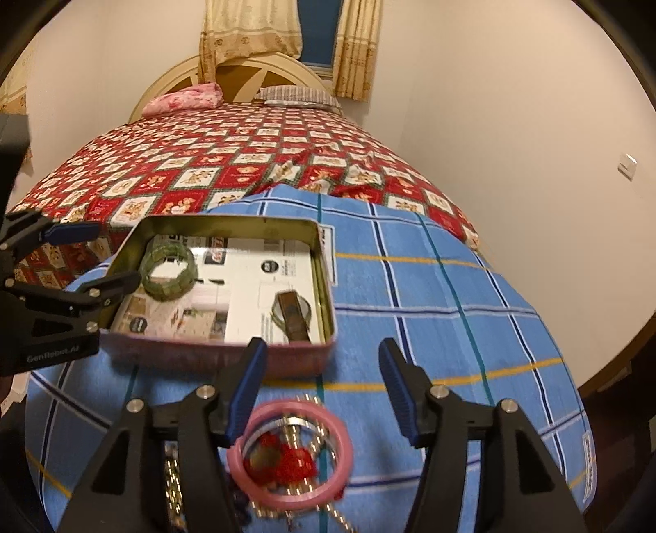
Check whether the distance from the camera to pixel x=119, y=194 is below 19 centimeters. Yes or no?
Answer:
No.
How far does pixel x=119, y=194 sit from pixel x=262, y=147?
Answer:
About 38.9 centimeters.
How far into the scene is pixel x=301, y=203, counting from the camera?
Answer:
About 33.2 centimeters.
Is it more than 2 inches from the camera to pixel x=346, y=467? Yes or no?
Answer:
Yes.
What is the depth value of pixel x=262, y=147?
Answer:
About 60.0 centimeters.
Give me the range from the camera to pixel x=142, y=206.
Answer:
About 34.7 centimeters.
